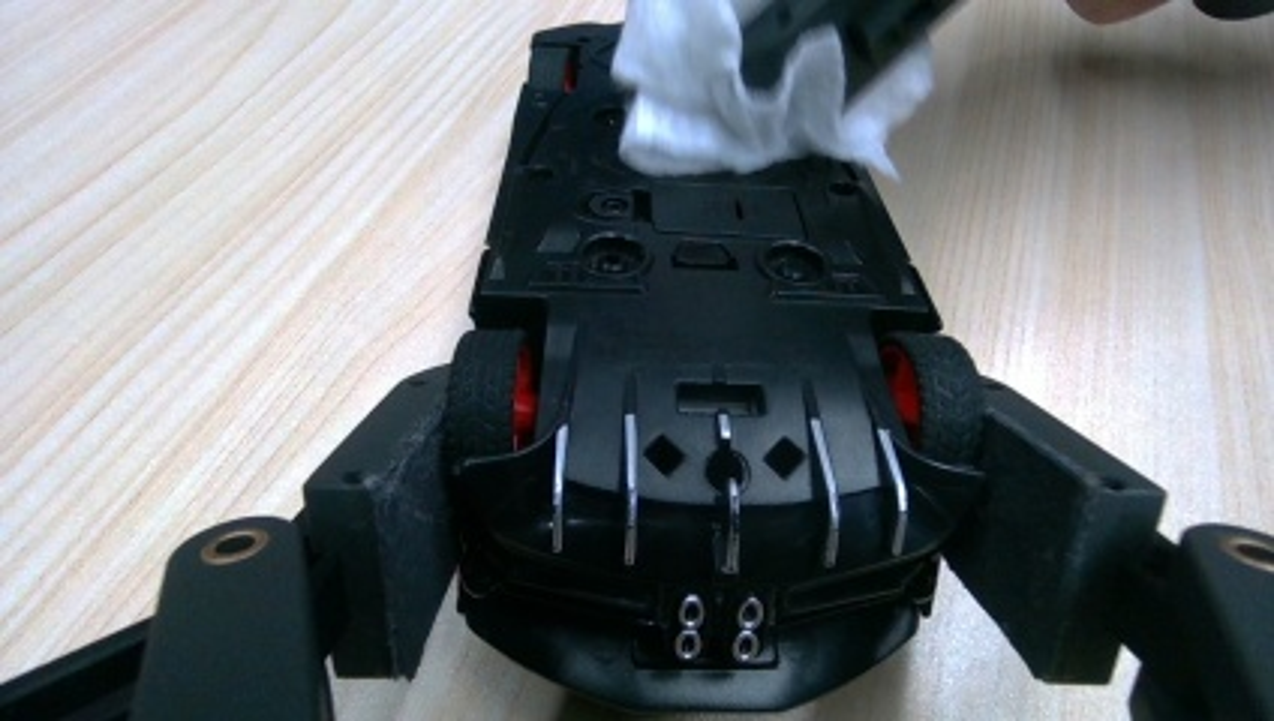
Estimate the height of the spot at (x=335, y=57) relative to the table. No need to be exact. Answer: Roughly 0 centimeters.
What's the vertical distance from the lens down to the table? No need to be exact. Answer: Roughly 11 centimeters.
